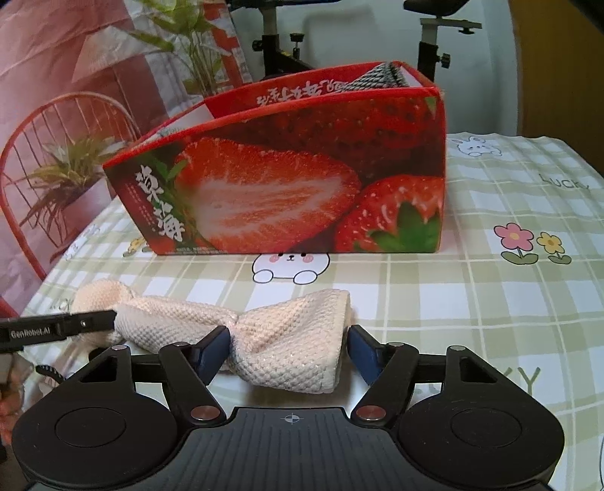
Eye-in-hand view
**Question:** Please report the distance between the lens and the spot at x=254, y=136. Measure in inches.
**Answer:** 7.0in.

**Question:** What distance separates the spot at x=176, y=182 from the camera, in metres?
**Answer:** 0.224m.

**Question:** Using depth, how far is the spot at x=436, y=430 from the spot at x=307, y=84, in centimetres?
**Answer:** 39.6cm.

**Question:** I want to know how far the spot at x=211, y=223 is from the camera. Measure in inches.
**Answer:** 9.8in.

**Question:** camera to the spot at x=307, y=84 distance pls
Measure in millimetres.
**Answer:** 327mm.

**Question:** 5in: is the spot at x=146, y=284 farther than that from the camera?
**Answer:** Yes.

